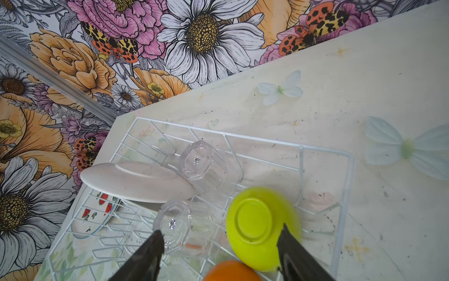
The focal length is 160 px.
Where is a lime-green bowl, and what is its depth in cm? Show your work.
Pixel: (261, 210)
Opposite edges: (237, 255), (285, 197)
Apparent size = √((285 − 237)² + (255 − 197)²) = 75 px
Physical size ≈ 9.9 cm
Distance = focal length × physical size / apparent size = 160 × 9.9 / 75 = 21.1 cm
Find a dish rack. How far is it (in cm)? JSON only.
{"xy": [309, 172], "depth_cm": 27.4}
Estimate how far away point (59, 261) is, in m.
0.484
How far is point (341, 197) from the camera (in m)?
0.238
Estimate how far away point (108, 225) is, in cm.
34.7
